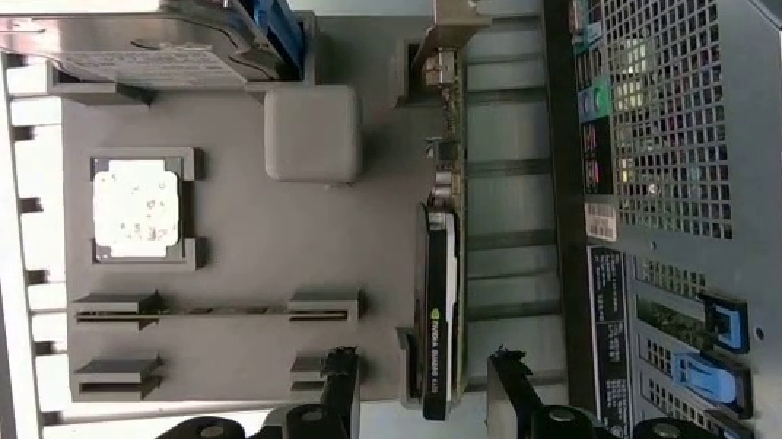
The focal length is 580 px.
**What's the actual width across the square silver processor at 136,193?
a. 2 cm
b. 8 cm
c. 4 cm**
c. 4 cm

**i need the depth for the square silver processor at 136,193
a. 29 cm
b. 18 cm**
a. 29 cm

